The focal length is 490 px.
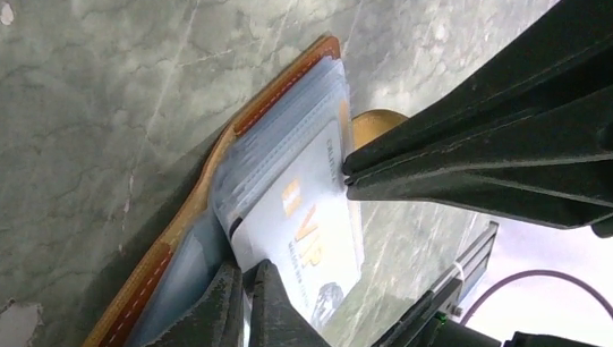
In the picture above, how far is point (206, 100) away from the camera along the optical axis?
133mm

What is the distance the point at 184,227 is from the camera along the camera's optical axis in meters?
0.129

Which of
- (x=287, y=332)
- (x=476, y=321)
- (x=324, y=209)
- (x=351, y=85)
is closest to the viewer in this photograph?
(x=287, y=332)

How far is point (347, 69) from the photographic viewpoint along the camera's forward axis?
19.6cm

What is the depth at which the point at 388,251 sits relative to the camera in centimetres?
30.5

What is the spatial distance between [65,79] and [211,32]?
0.043m

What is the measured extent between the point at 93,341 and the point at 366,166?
0.097 metres

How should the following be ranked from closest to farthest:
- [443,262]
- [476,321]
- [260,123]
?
[260,123] → [443,262] → [476,321]

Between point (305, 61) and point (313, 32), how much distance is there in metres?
0.012

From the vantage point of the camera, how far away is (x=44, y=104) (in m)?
0.094

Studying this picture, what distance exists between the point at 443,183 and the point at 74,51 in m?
0.112

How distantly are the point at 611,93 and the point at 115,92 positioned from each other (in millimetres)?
111

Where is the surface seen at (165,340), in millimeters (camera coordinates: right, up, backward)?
(-25, -29, -82)

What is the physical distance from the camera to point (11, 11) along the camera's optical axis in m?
0.085

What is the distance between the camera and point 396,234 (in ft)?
1.019

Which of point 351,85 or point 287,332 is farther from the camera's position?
point 351,85

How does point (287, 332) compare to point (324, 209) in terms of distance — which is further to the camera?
point (324, 209)

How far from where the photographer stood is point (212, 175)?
0.135 metres

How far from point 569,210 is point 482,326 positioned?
2.012 ft

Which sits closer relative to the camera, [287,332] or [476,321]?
[287,332]

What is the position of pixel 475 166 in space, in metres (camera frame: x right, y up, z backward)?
(0.046, 0.002, -0.138)

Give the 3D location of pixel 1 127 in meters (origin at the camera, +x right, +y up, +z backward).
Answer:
(-0.057, 0.009, -0.088)

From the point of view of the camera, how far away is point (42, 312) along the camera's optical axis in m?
0.105
